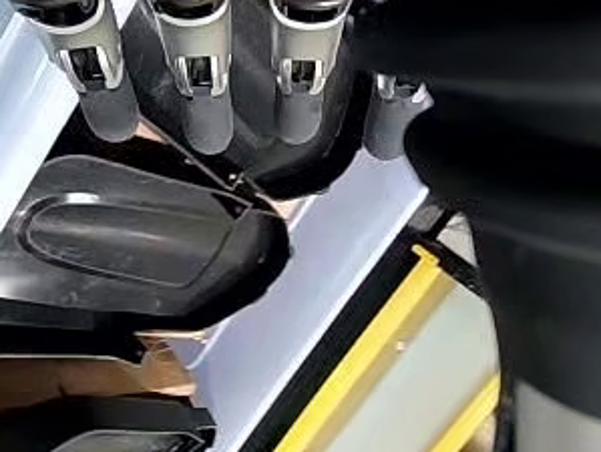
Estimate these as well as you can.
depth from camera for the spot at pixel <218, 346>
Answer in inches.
The spot at pixel <218, 346> sits about 23.6 in away.
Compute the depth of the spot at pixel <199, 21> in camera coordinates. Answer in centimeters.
About 13.7 cm from the camera.
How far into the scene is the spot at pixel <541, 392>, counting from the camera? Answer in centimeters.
Its depth is about 7.1 cm.
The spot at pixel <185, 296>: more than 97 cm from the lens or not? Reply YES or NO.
NO.
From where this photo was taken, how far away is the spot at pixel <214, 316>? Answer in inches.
Estimated at 20.5 in.
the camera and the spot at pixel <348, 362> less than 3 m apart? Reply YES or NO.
YES.
